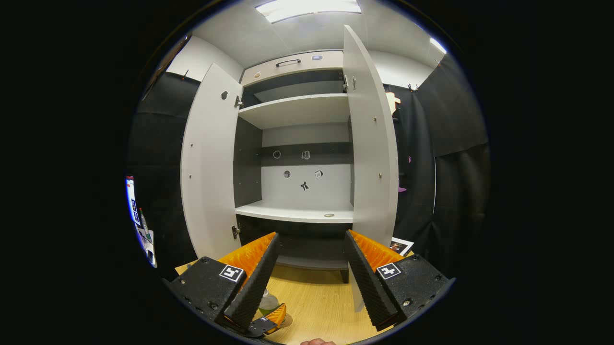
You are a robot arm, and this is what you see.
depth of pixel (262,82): 0.442 meters
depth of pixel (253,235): 0.662 meters
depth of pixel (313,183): 0.721 meters
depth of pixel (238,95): 0.443 meters
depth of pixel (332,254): 0.519 meters
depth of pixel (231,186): 0.520 meters
